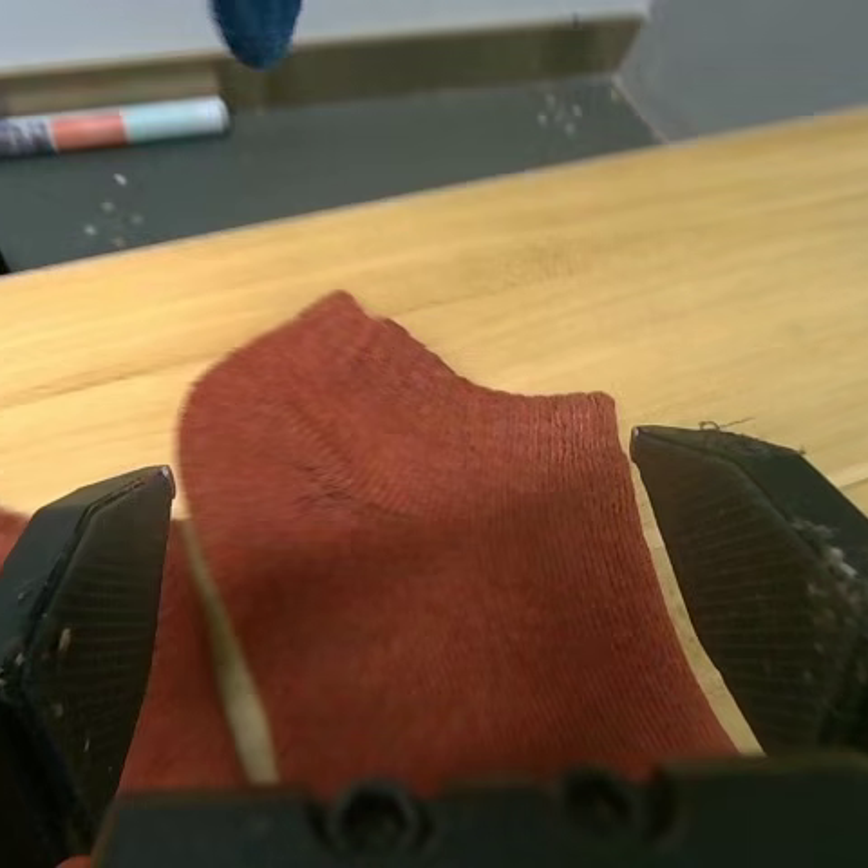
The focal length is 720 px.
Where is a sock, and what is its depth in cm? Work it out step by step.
Position in the image: (433, 574)
Opposite edges: (235, 627), (631, 489)
Span in pixels = sqrt((631 - 235)^2 + (627 - 489)^2) = 419 px
True span ≈ 8.2 cm
Distance = focal length * true span / span in pixels = 720 * 8.2 / 419 = 14.1 cm
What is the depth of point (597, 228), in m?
0.180
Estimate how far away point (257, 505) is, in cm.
13.9
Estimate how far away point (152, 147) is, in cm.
94.5
